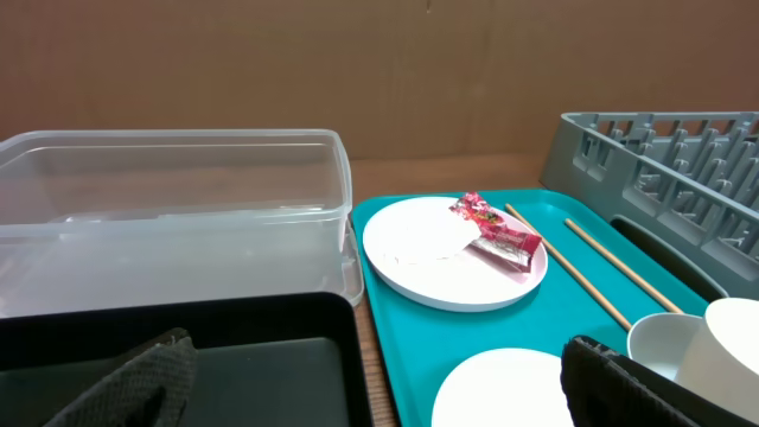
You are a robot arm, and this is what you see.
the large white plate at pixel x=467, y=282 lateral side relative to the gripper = right
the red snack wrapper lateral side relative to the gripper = right
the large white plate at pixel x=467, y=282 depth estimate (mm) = 368
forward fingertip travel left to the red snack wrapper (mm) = 255
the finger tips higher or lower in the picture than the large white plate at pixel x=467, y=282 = lower
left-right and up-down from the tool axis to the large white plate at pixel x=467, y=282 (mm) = right: 84, down: 149
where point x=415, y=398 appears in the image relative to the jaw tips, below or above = below
